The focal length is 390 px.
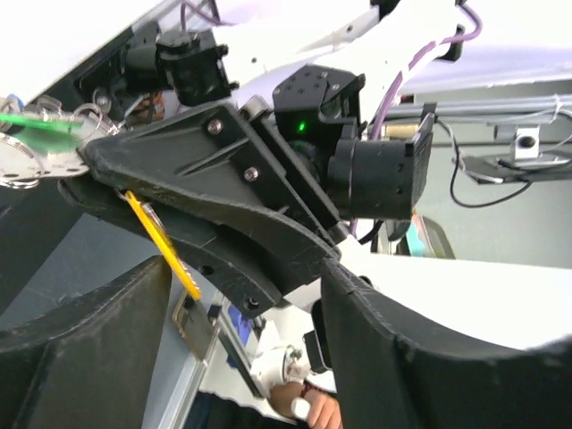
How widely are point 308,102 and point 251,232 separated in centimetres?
16.4

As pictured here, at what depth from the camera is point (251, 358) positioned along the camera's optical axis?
2.996 feet

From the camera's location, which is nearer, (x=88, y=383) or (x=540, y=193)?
(x=88, y=383)

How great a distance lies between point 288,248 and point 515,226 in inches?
115.14

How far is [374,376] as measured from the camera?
0.269 ft

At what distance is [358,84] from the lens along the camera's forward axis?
337mm

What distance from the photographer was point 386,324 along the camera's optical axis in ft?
0.274

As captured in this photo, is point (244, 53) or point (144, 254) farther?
point (144, 254)

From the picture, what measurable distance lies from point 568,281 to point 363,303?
262.3 centimetres

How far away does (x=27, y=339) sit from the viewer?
0.065m

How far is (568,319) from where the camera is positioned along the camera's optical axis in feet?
6.828

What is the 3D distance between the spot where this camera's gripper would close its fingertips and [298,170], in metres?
0.067

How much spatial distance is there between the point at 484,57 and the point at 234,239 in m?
0.699

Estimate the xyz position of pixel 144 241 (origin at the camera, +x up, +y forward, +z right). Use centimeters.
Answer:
(-4.1, 56.7, -21.3)

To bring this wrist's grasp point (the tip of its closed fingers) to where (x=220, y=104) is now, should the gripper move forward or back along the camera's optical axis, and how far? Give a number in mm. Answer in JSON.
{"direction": "forward", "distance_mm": 31}

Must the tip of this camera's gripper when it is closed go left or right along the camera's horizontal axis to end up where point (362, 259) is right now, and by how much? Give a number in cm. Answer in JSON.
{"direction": "right", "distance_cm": 5.5}

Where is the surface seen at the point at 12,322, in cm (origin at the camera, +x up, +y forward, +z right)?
(-10.8, 36.4, -27.4)

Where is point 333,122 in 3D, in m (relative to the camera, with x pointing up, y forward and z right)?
(0.070, 0.302, 0.036)

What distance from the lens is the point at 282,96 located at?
31.5 cm

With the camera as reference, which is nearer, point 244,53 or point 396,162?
point 396,162

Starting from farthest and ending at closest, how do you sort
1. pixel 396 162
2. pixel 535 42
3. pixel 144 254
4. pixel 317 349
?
pixel 535 42
pixel 144 254
pixel 396 162
pixel 317 349

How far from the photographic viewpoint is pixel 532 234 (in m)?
2.606

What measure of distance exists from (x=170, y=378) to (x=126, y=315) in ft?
2.061

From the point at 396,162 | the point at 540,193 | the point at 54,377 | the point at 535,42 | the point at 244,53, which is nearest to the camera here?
the point at 54,377

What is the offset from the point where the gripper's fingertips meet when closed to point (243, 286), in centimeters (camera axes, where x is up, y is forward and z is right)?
(-1.8, 4.9, -0.6)

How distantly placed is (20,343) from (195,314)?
67.3 cm

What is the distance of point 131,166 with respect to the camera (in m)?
0.139
